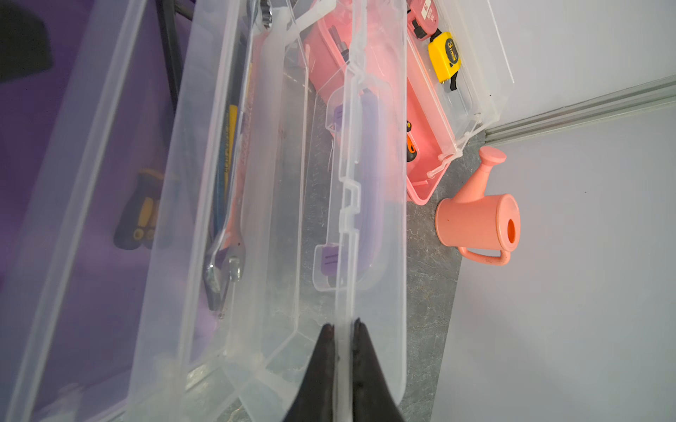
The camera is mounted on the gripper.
- depth of point x=548, y=260: 49.9 cm
- Euclidean distance point x=548, y=260 to point x=461, y=344: 24.8 cm
- estimated depth of point x=473, y=335: 50.8 cm
- depth at point x=470, y=200: 44.6 cm
